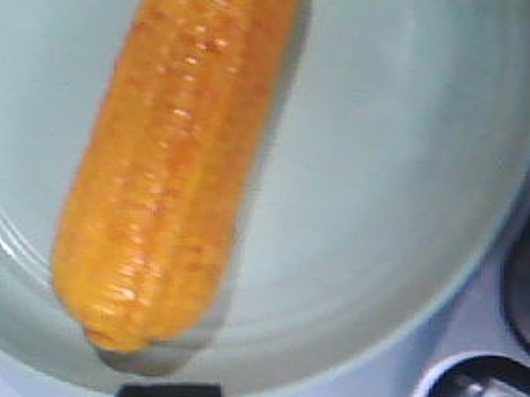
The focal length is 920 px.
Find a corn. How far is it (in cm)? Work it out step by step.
Location: (147, 227)
Edges: (115, 71), (264, 121)
Span in the image = √((264 - 115)² + (121 - 71)²) = 157 px
Real span ≈ 4.2 cm
Distance from the camera = focal length · real span / span in the image = 920 · 4.2 / 157 = 24.6 cm
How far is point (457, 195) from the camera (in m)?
0.248
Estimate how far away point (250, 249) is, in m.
0.265
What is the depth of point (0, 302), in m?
0.263
